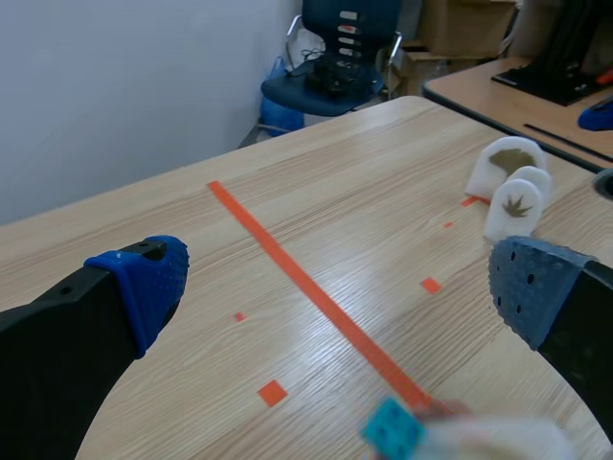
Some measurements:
**Question:** The surface at (25, 372) from the surface at (239, 416), distance? Measure in inches.
**Answer:** 11.4

**Question:** What depth would a depth sensor at the camera report for the surface at (25, 372)? Measure in inches.
**Answer:** 2.4

**Question:** From the surface at (307, 90), how far is the surface at (211, 391)? Measure in inches.
**Answer:** 61.0

**Question:** I'm trying to tell which is farther from the camera, the surface at (211, 391) or the surface at (41, 272).
**Answer:** surface at (41, 272)

